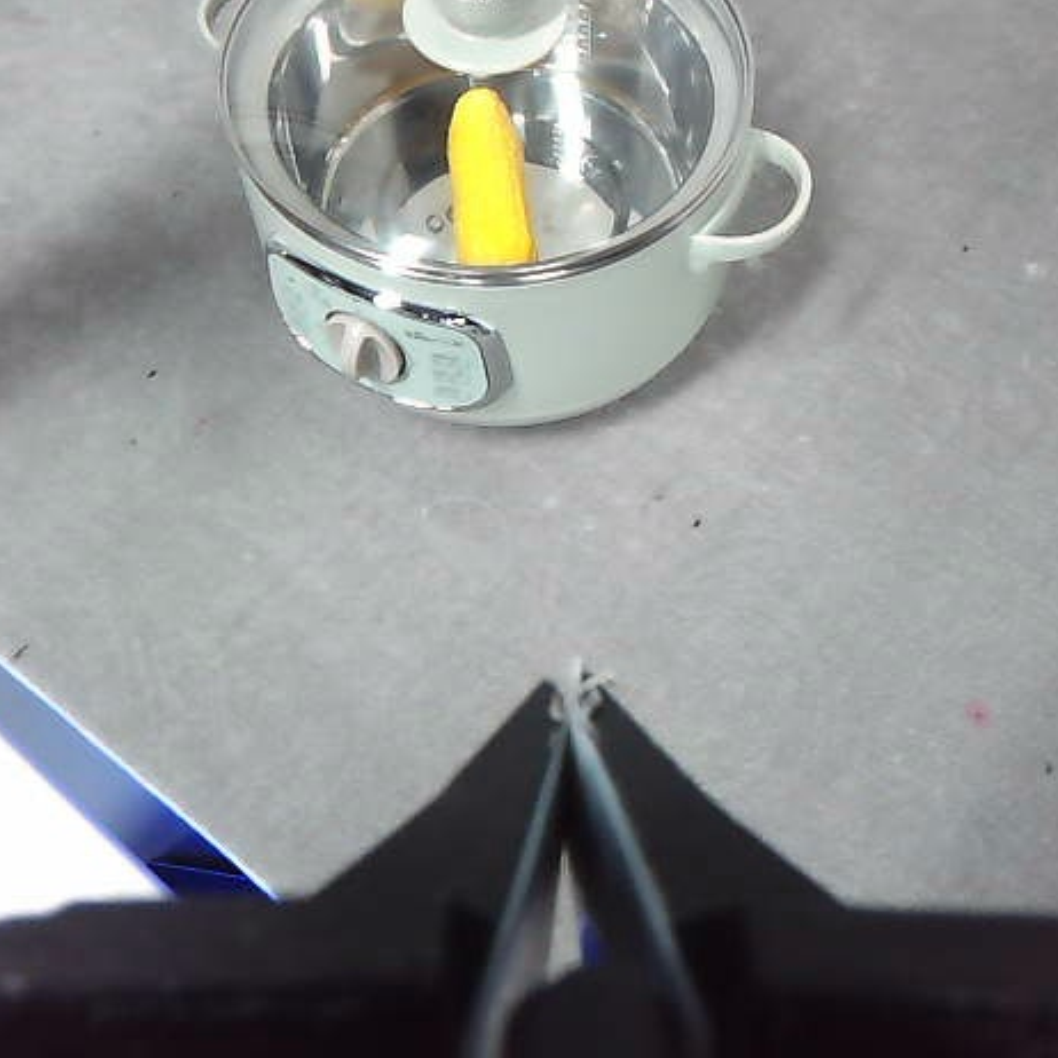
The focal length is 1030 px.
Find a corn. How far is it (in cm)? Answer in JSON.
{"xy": [488, 177], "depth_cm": 51.3}
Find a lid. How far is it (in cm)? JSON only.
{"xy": [608, 62], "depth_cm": 53.6}
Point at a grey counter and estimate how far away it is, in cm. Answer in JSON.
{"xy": [928, 534], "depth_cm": 52.2}
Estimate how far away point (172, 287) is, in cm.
58.0
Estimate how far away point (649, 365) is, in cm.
51.5
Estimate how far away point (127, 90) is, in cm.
64.2
